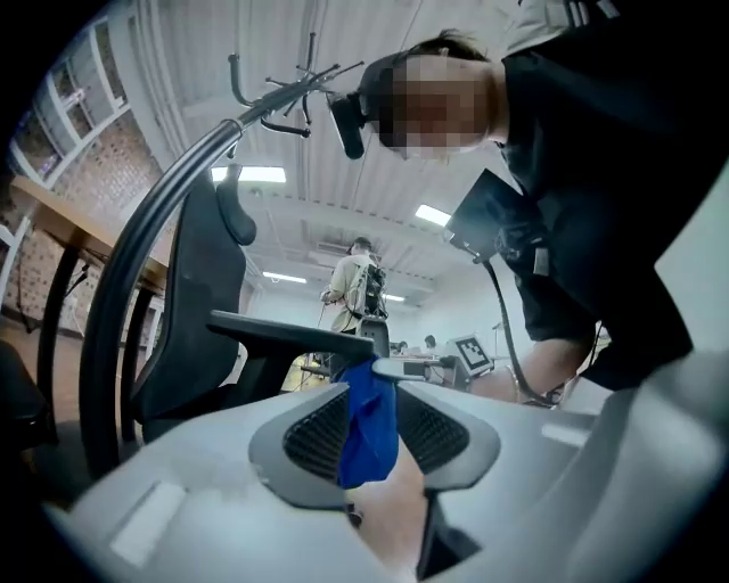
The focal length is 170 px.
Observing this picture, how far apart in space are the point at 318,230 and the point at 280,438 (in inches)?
128.51

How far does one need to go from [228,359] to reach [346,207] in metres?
2.62

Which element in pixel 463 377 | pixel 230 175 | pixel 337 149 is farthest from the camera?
pixel 337 149

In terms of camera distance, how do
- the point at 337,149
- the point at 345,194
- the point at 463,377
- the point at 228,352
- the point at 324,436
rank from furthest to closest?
the point at 345,194 → the point at 337,149 → the point at 228,352 → the point at 463,377 → the point at 324,436

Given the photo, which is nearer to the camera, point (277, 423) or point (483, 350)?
point (277, 423)

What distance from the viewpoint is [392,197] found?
2.30m

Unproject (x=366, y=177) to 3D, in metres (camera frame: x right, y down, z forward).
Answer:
(-0.069, -1.594, 2.019)

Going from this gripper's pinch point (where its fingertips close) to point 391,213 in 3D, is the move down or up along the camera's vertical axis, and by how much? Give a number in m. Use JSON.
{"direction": "up", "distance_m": 1.388}

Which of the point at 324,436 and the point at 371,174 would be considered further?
the point at 371,174

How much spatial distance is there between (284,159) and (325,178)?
1.960 ft

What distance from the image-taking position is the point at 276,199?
2303mm

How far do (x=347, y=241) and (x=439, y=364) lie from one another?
10.636ft

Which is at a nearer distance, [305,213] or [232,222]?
[232,222]

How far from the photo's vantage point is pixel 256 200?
2219 mm

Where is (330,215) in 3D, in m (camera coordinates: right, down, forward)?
(-0.637, -1.272, 2.521)

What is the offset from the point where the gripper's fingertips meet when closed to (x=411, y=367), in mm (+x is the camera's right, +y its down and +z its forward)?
(47, 44, 111)

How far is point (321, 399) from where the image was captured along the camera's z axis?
3.29 inches

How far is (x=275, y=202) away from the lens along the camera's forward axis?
230.2 cm

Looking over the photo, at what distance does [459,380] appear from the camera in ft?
0.66

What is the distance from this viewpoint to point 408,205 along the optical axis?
94.71 inches

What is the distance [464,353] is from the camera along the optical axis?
0.730 ft

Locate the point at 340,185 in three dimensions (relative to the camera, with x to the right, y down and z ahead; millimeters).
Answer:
(-441, -1569, 2147)

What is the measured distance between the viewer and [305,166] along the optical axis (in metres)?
1.86

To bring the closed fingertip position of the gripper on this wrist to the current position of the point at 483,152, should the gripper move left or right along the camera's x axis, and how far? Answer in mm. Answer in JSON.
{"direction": "right", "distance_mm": 1318}

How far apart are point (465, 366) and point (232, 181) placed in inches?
28.81

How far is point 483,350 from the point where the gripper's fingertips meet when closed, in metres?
0.21

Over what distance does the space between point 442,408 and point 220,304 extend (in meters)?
0.62
